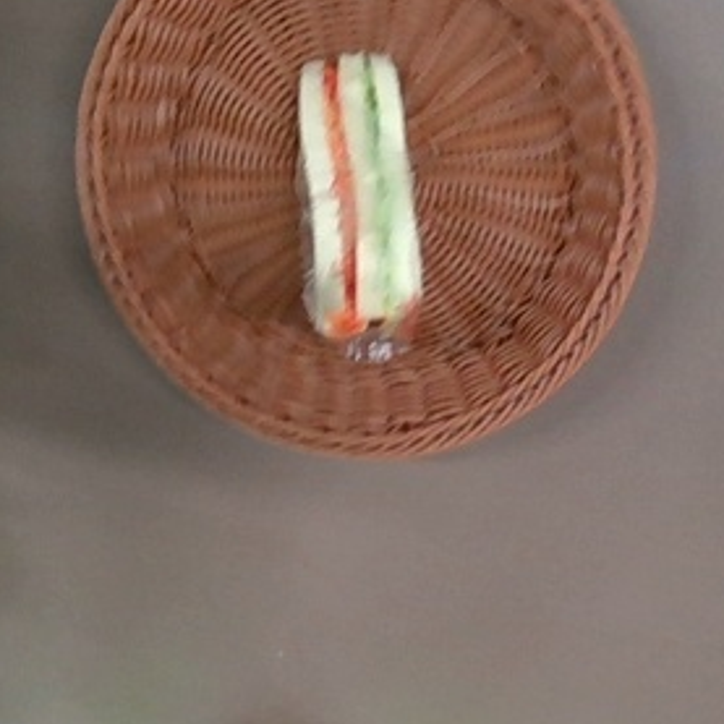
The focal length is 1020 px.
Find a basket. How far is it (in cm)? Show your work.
Pixel: (199, 98)
Endpoints: (77, 160), (654, 160)
Size in pixels = 654 - 77 = 577 px
Actual size ≈ 29.2 cm
Depth = focal length * actual size / size in pixels = 1020 * 29.2 / 577 = 51.6 cm
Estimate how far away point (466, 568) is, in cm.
63.1
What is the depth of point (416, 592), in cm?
64.0
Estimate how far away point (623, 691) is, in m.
0.650
